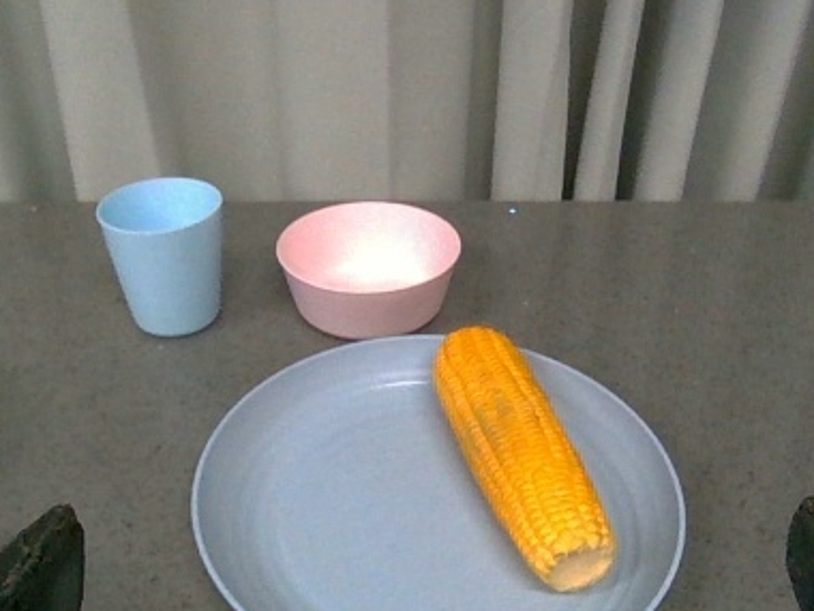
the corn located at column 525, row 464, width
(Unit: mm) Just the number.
45
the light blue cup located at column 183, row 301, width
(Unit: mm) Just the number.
66
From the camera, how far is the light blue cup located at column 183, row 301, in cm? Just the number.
53.6
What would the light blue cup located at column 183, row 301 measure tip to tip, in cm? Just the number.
10.3
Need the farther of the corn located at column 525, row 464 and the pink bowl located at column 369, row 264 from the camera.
pink bowl
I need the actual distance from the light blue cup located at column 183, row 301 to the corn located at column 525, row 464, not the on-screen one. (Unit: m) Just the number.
0.255
